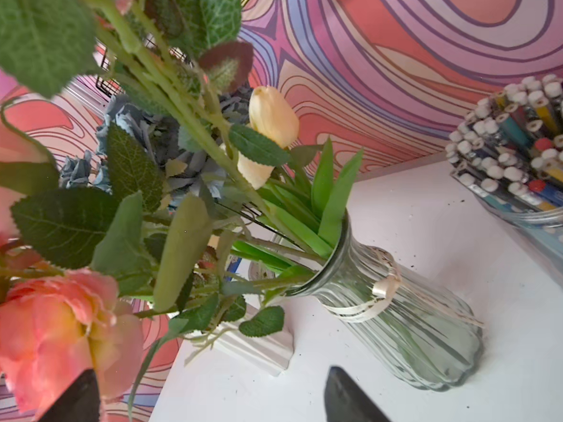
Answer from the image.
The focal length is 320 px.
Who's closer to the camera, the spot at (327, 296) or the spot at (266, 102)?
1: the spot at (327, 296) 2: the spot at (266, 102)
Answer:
2
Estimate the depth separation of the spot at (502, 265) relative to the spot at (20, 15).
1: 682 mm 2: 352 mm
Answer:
2
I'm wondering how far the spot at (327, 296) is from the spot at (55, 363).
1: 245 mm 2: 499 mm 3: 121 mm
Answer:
1
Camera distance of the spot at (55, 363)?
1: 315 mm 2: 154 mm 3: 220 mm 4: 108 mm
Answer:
4
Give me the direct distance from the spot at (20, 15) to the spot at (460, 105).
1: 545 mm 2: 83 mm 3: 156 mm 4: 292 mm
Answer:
1
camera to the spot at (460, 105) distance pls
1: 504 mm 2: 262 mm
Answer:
1
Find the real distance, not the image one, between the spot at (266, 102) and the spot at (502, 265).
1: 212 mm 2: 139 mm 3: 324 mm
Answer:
3
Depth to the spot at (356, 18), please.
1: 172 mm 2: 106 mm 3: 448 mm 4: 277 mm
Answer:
3
